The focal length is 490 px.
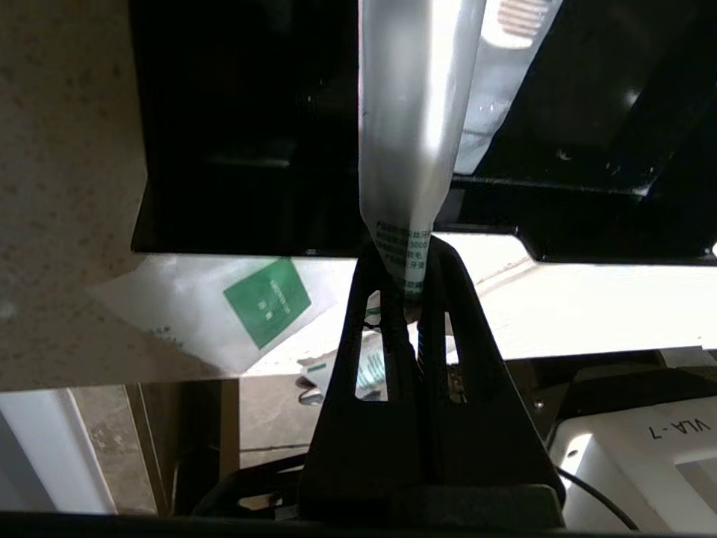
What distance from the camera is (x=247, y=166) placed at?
0.168 meters

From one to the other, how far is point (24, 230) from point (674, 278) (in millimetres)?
306

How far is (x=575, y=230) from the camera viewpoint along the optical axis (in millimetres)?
184

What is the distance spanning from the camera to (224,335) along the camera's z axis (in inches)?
7.18

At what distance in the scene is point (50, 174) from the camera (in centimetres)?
16.6

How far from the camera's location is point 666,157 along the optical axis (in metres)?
0.199

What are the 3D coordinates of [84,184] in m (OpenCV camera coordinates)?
(-0.095, -0.029, 0.171)

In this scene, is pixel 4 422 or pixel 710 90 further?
pixel 4 422

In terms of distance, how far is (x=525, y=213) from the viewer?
0.608 feet

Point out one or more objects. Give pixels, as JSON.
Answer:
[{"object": "long thin packet", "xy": [411, 127]}]

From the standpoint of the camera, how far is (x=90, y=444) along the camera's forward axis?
0.684m

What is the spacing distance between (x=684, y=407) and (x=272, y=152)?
0.488 metres

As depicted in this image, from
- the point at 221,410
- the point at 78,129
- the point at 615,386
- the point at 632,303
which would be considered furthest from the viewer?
the point at 221,410

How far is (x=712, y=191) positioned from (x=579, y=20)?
88 millimetres

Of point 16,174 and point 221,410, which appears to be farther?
point 221,410

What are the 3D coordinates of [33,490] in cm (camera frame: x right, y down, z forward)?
(-49.1, 33.7, 74.2)

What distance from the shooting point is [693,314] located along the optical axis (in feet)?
0.945

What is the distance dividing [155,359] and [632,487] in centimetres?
38.0
